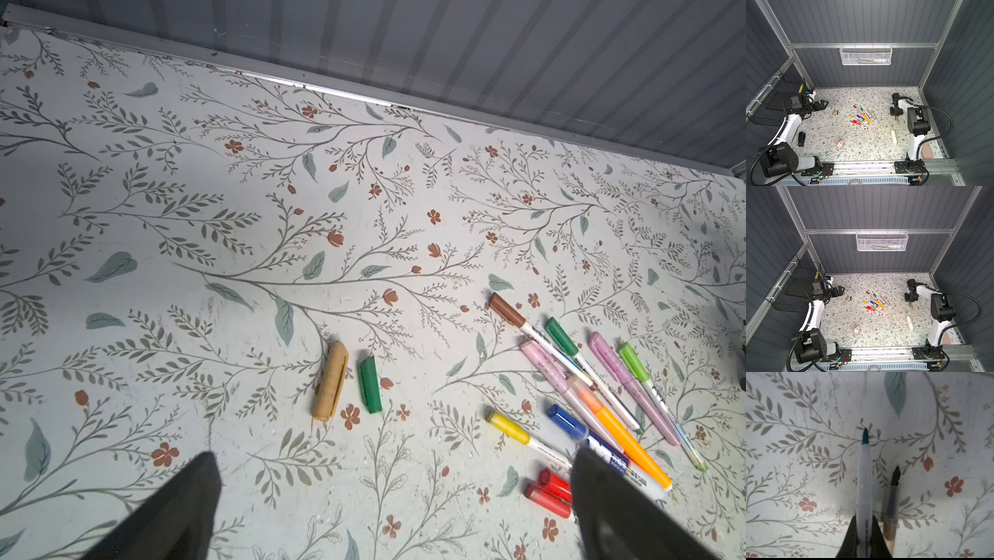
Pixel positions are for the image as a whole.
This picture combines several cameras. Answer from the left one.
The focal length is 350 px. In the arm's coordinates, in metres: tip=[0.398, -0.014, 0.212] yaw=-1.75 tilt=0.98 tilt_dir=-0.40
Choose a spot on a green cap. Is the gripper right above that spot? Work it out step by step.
Green cap: pixel (369, 385)
Spot straight below the gripper: (303, 468)
Gap right in the picture ≈ 0.046 m
Gap up in the picture ≈ 0.055 m
Picture right, in the arm's axes = (cos(yaw), sin(yaw)) = (cos(-1.75), sin(-1.75)) = (-0.178, -0.984)
Picture up, in the arm's axes = (-sin(yaw), cos(yaw)) = (0.984, -0.178)
Move = gap right · picture right + gap up · picture up = 0.046 · (-0.178, -0.984) + 0.055 · (0.984, -0.178) = (0.046, -0.055) m
Goal = tip + move = (0.398, -0.014) + (0.046, -0.055) = (0.444, -0.069) m
Distance to move = √(0.046² + (-0.055)²) = 0.072 m
Lined up (within 0.02 m)? 0.072 ≥ 0.02, so no
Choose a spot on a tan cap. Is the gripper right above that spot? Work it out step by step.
Tan cap: pixel (332, 380)
Spot straight below the gripper: (303, 468)
Gap right in the picture ≈ 0.015 m
Gap up in the picture ≈ 0.057 m
Picture right, in the arm's axes = (cos(yaw), sin(yaw)) = (cos(-1.75), sin(-1.75)) = (-0.178, -0.984)
Picture up, in the arm's axes = (-sin(yaw), cos(yaw)) = (0.984, -0.178)
Move = gap right · picture right + gap up · picture up = 0.015 · (-0.178, -0.984) + 0.057 · (0.984, -0.178) = (0.053, -0.025) m
Goal = tip + move = (0.398, -0.014) + (0.053, -0.025) = (0.451, -0.039) m
Distance to move = √(0.053² + (-0.025)²) = 0.059 m
Lined up (within 0.02 m)? 0.059 ≥ 0.02, so no
